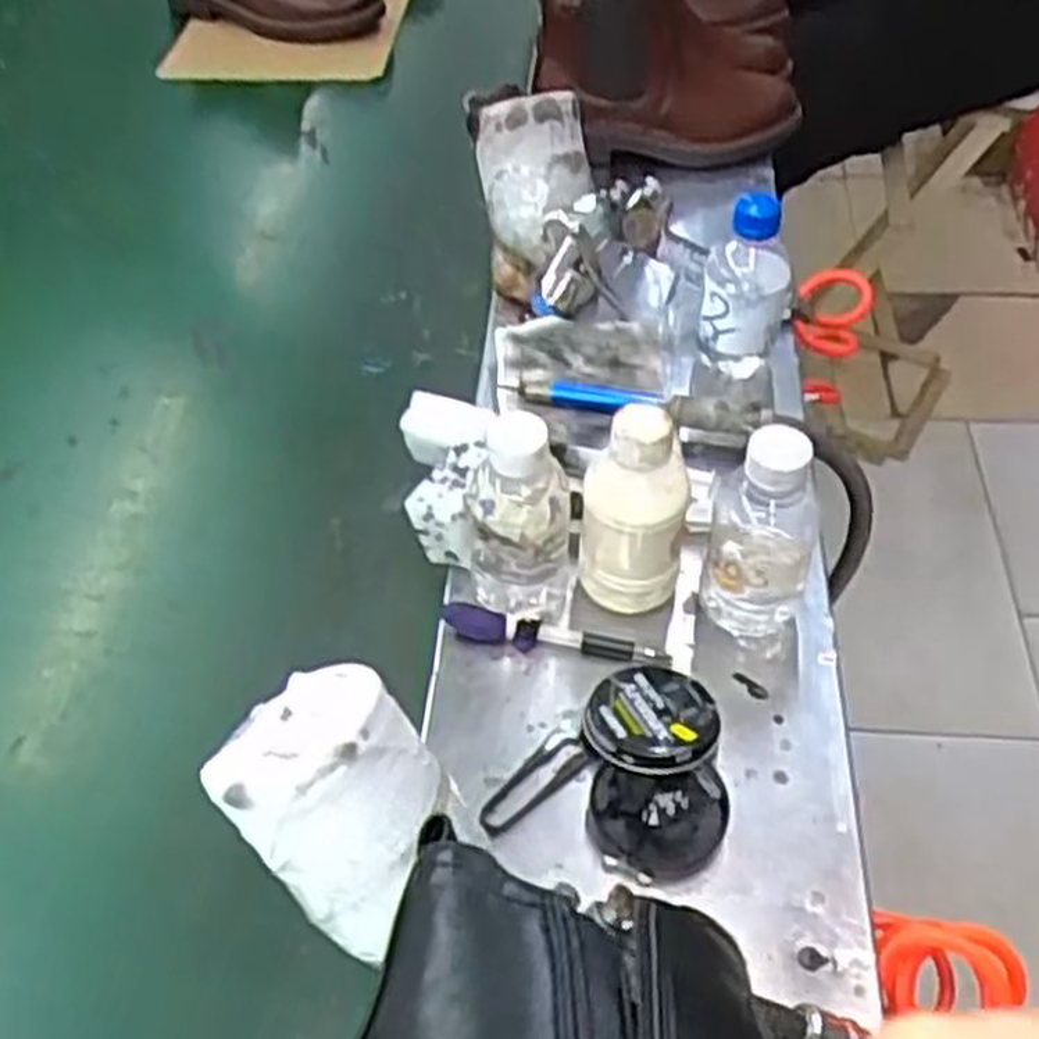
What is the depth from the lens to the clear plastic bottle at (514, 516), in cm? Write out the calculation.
Edge pixels: (518, 410), (522, 618)
Actual size across the line of sight ~ 11.5 cm
Size in pixels = sqrt((522 - 518)**2 + (618 - 410)**2) = 208 px
Focal length ~ 1100 px
Depth = focal length * actual size / size in pixels = 1100 * 11.5 / 208 = 60.8 cm
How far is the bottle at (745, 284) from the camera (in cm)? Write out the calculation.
Edge pixels: (755, 191), (739, 377)
Actual size across the line of sight ~ 12.8 cm
Size in pixels = sqrt((755 - 739)**2 + (377 - 191)**2) = 187 px
Depth = focal length * actual size / size in pixels = 1100 * 12.8 / 187 = 75.3 cm
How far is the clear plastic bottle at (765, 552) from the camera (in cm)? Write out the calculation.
Edge pixels: (778, 422), (746, 643)
Actual size across the line of sight ~ 12.2 cm
Size in pixels = sqrt((778 - 746)**2 + (643 - 422)**2) = 223 px
Depth = focal length * actual size / size in pixels = 1100 * 12.2 / 223 = 60.2 cm
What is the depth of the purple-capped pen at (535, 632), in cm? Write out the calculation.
Edge pixels: (442, 612), (671, 664)
Actual size across the line of sight ~ 13.4 cm
Size in pixels = sqrt((671 - 442)**2 + (664 - 612)**2) = 235 px
Depth = focal length * actual size / size in pixels = 1100 * 13.4 / 235 = 62.7 cm
